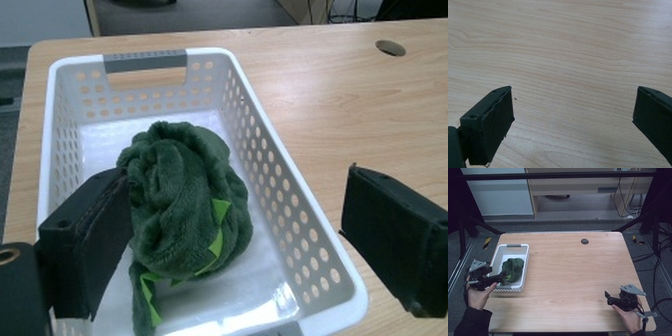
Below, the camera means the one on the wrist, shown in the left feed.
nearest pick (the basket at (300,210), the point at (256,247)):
basket at (300,210)
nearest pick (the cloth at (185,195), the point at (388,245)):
point at (388,245)
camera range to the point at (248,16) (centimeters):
166
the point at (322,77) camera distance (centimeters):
43
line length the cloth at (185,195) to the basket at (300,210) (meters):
0.09
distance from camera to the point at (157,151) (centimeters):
19
